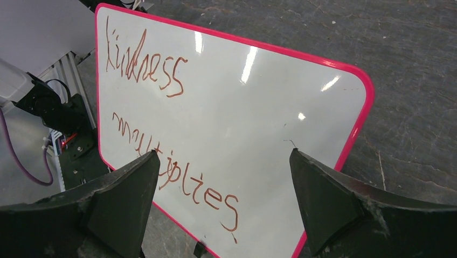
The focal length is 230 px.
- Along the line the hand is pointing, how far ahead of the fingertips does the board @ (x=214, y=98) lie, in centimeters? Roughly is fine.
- For the fingertips to be even with the board @ (x=214, y=98), the arm must advance 12 centimeters.
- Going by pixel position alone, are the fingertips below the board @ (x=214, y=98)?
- Yes.
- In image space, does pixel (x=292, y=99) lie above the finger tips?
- Yes.
